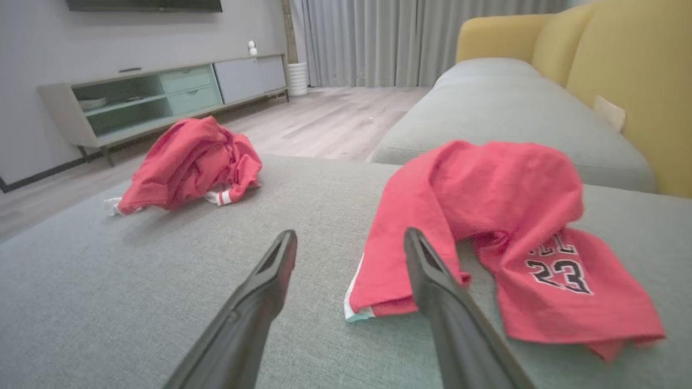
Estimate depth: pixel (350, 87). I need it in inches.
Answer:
Pixel (350, 87) appears at a camera distance of 147.0 in.
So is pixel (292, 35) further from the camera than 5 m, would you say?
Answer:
no
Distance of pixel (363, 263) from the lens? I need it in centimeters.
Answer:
The estimated depth of pixel (363, 263) from the camera is 19.8 cm.
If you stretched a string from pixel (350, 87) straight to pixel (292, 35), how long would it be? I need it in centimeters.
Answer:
The 3D distance between pixel (350, 87) and pixel (292, 35) comes to 100.7 cm.
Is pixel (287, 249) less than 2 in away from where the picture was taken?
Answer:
no
